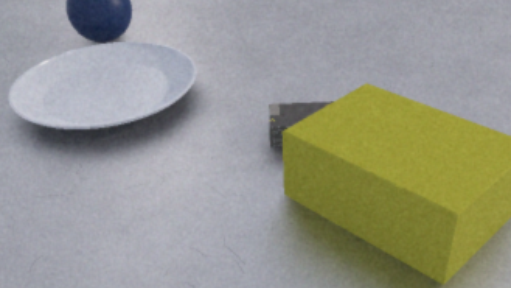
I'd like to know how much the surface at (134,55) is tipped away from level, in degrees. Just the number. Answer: 22
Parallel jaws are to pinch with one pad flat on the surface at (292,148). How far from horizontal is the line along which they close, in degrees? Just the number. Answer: 0
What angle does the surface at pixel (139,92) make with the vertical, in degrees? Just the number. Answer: 90
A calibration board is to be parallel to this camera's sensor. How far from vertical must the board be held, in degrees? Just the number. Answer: 33
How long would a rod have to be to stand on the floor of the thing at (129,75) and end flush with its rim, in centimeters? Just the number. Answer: 1.2
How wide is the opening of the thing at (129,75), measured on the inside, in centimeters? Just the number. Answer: 15.9
